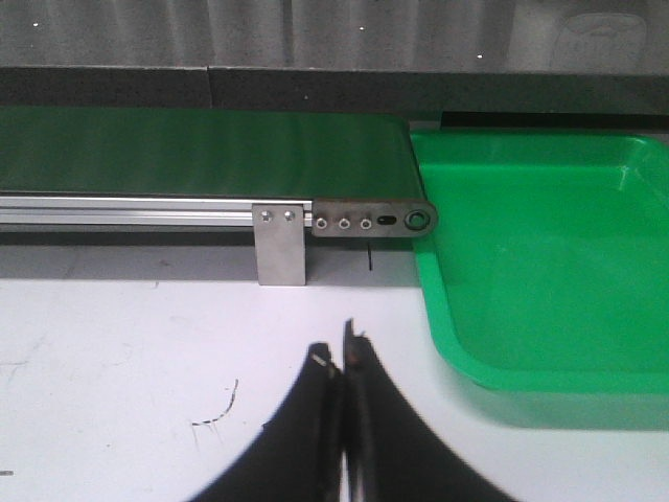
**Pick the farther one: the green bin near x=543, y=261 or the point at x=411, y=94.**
point at x=411, y=94

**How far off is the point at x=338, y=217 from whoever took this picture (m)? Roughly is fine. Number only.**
0.33

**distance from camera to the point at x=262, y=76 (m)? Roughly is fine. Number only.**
0.48

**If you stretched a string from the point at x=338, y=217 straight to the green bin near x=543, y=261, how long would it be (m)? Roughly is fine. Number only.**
0.17

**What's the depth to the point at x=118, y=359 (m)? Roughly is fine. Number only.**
0.31

